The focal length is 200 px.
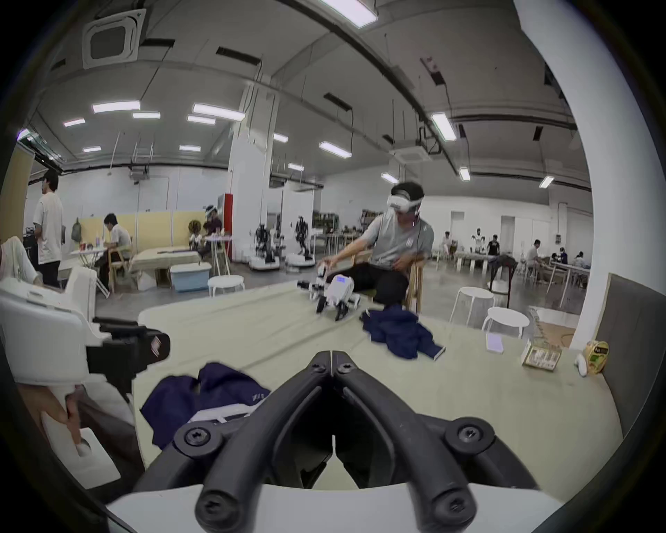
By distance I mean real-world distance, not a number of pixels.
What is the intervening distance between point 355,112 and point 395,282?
7.067 m

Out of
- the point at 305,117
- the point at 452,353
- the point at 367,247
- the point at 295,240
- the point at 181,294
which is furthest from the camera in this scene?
the point at 305,117

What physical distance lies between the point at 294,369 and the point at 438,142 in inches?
239.79

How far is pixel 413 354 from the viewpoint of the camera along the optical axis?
22.42 inches

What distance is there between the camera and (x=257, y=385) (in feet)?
1.219

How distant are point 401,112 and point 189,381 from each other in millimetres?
7874

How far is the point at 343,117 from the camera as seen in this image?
5.976 metres

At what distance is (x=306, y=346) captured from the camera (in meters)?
0.630

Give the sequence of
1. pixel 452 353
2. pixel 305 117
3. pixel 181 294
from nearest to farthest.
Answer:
1. pixel 452 353
2. pixel 181 294
3. pixel 305 117

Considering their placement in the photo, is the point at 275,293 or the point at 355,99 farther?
the point at 355,99

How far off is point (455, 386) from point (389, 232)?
1.160 metres

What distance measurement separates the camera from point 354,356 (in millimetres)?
589

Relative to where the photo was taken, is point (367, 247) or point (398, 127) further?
point (398, 127)

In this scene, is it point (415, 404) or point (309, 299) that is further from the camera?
point (309, 299)

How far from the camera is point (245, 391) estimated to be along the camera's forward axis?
33.5 centimetres

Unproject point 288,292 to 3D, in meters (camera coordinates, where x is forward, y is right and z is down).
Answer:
(1.210, -0.278, 0.156)

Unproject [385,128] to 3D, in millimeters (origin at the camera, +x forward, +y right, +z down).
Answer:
(6430, 2066, -5513)

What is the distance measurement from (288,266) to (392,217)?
3.100 metres

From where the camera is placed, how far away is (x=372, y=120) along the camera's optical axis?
19.655 ft

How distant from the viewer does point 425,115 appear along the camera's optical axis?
3146 mm

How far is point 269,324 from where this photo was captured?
0.769 metres

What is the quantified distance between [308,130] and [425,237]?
7.908 meters

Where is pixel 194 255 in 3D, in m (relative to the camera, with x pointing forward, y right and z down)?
(2.635, -2.190, -0.177)
